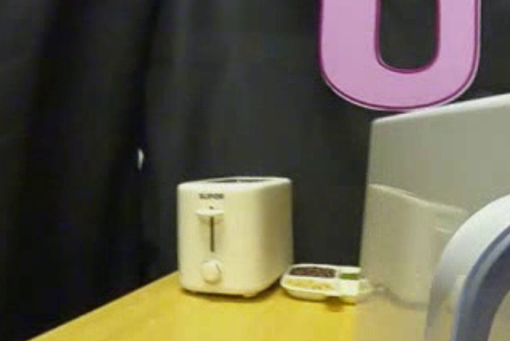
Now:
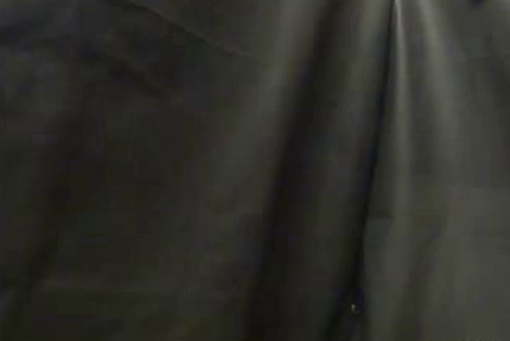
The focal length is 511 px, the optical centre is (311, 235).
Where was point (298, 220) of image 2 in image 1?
[69, 74]
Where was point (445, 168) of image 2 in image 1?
[219, 22]
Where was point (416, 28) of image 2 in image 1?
out of view
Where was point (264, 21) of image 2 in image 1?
out of view
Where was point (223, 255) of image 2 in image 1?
out of view
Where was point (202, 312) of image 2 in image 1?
out of view
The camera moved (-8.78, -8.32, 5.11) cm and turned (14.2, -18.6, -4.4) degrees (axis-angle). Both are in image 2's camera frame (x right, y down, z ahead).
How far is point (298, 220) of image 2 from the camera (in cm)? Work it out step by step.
Match in image 1: (69, 74)
Lens distortion: too large to triangulate
Depth by eye ≈ 76.6 cm
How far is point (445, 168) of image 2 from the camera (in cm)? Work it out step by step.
Match in image 1: (219, 22)
Lens distortion: too large to triangulate
Depth by eye ≈ 89.9 cm
